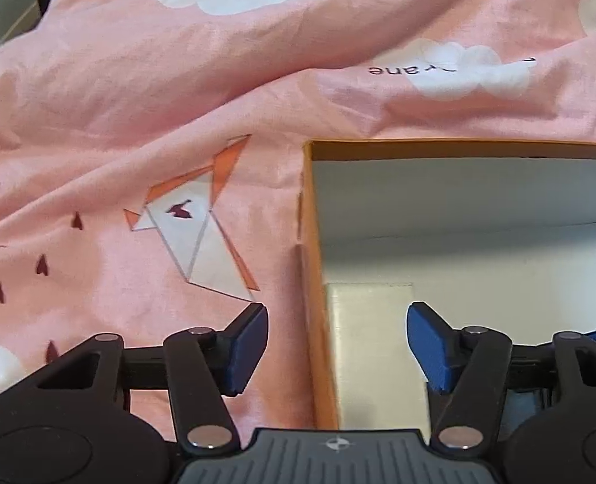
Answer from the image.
the orange-rimmed box at (496, 146) distance from lens: 23.4 cm.
range to the white flat box at (371, 343): 25.8 cm.
depth difference (the pink bedspread at (220, 56) farther than the surface at (381, 390)): 8.6 cm.
proximity winner the surface at (249, 416) vs the surface at (235, 182): The surface at (249, 416).
d(the orange-rimmed box at (496, 146), the surface at (578, 404)): 20.8 cm.
